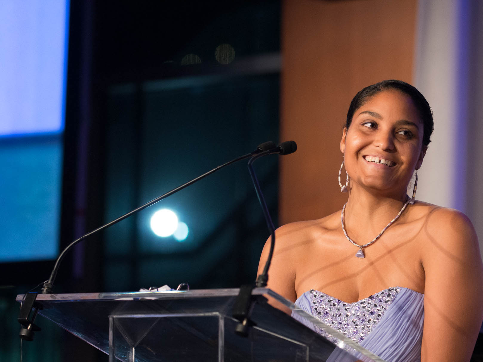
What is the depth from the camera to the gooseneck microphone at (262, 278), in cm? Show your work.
Opposite edges: (277, 145), (236, 334)
Physical size across the line of sight: about 30.9 cm
Apparent size = sqrt((277 - 236)^2 + (334 - 145)^2) = 193 px
Focal length: about 2540 px
Depth = focal length * physical size / apparent size = 2540 * 30.9 / 193 = 406.7 cm
